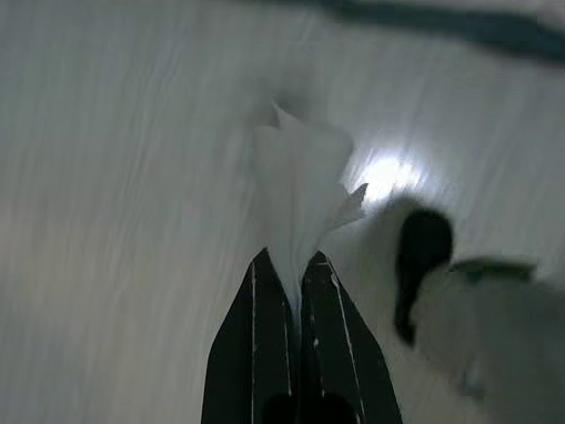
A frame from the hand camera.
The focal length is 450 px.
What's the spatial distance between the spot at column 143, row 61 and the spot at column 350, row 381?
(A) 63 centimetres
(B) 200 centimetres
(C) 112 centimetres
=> A
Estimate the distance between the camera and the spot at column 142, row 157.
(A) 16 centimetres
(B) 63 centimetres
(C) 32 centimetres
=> B
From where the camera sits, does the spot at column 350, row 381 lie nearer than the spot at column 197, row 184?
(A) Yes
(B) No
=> A
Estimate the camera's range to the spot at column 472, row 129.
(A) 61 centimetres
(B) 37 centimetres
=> A
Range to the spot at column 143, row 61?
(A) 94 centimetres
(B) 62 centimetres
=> B
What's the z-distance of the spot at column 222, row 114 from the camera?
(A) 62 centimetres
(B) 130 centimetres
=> A
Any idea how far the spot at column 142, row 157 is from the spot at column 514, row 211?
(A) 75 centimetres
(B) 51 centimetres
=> B
